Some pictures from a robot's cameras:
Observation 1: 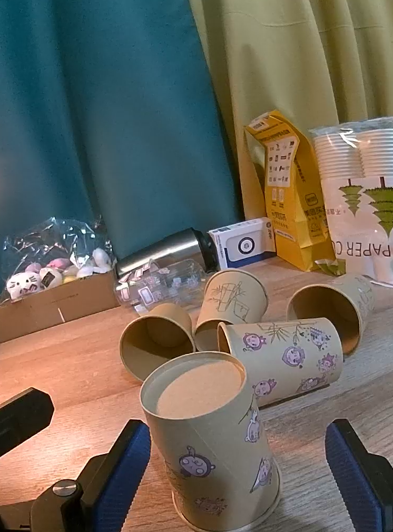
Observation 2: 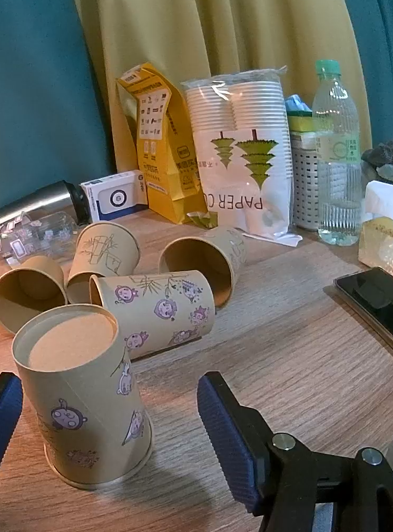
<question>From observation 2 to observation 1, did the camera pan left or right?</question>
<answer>left</answer>
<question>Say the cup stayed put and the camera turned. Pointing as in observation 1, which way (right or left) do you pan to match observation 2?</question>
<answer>right</answer>
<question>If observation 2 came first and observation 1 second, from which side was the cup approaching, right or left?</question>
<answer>left</answer>
